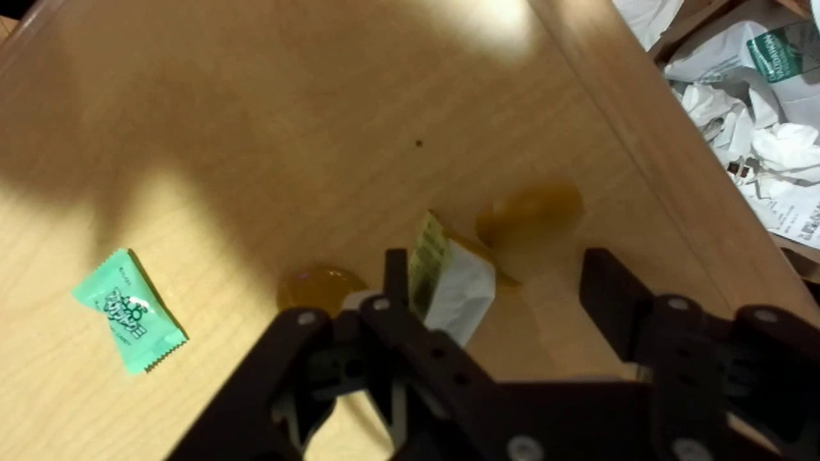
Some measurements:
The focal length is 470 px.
### As seen in the photo, which lies farther from the camera: the green candy packet or the small folded paper?
The green candy packet.

### What is the maximum extent of the green candy packet (cm)?
5.8 cm.

### Camera-to-pale wooden table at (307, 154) range (cm)?
20.4 cm.

